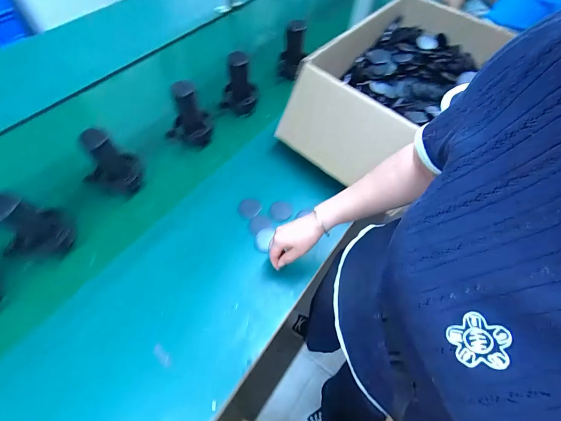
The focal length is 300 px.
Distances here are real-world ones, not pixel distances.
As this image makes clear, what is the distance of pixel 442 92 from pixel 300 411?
1.157 metres

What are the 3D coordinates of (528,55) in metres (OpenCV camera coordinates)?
(0.165, -0.103, 0.198)

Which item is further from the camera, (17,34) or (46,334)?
(17,34)

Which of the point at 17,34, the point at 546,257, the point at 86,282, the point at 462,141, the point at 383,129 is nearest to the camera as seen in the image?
the point at 546,257

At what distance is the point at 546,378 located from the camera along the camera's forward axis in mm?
179

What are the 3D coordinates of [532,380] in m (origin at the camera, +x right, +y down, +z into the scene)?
(0.157, 0.106, 0.185)

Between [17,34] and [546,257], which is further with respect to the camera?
[17,34]

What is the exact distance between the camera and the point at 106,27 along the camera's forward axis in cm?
124.9

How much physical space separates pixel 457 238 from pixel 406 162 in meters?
0.251

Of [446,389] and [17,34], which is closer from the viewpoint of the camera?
[446,389]

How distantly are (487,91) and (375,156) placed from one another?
67.3cm

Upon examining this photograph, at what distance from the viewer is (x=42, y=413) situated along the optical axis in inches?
20.97

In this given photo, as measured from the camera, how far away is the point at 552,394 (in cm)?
17.7

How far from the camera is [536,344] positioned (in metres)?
0.184

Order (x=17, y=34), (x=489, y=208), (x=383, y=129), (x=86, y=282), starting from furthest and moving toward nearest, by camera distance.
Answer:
1. (x=17, y=34)
2. (x=383, y=129)
3. (x=86, y=282)
4. (x=489, y=208)

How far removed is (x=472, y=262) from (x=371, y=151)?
2.311 ft

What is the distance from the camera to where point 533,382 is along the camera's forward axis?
184 mm

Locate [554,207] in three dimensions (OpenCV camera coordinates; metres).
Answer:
(0.167, -0.002, 0.182)

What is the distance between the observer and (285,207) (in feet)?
2.357

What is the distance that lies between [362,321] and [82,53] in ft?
5.103

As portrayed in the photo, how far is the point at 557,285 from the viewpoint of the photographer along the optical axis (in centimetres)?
17.7

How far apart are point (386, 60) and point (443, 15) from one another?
25.1 cm

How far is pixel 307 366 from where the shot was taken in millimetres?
1172
